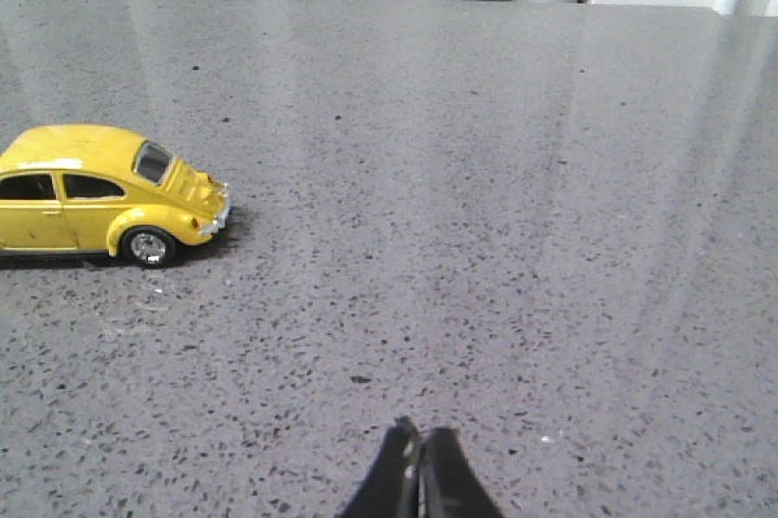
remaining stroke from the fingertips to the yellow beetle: 12.4 cm
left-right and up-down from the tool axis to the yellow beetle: 11.6 cm left and 2.9 cm up
